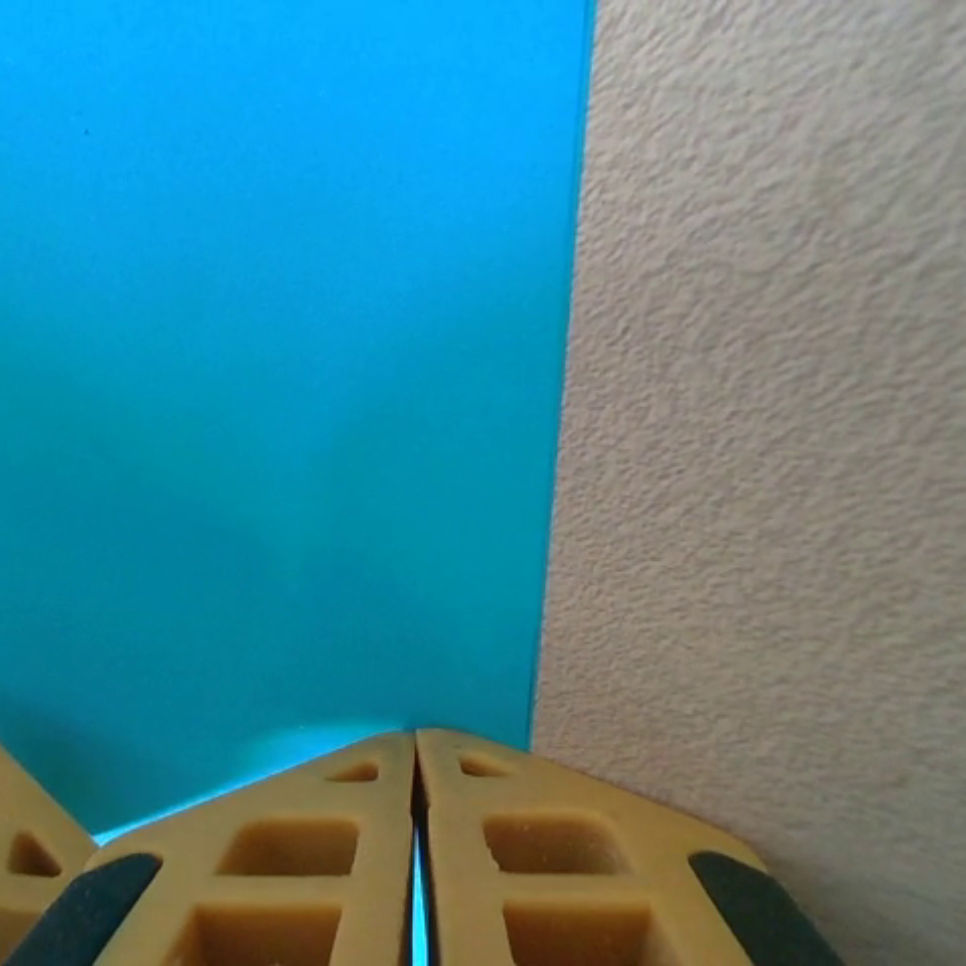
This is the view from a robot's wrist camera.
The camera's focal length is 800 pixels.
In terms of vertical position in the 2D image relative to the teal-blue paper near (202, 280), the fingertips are further down.
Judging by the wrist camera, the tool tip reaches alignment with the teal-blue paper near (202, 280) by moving up.
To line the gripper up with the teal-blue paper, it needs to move 24 mm to the left.
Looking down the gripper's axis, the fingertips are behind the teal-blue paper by 13 mm.
